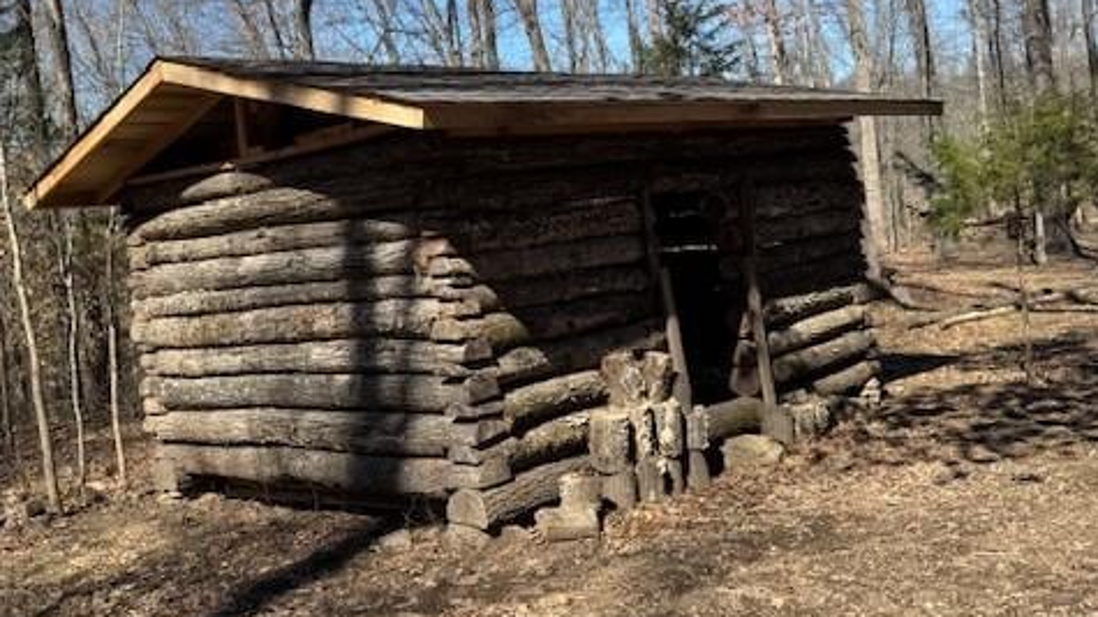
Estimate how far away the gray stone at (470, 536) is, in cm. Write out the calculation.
Opposite edges: (444, 532), (490, 541)
Physical size ≈ 29.3 cm
Apparent size = sqrt((490 - 444)^2 + (541 - 532)^2) = 47 px
Focal length ≈ 1110 px
Distance from the camera = focal length * physical size / apparent size = 1110 * 29.3 / 47 = 692.0 cm
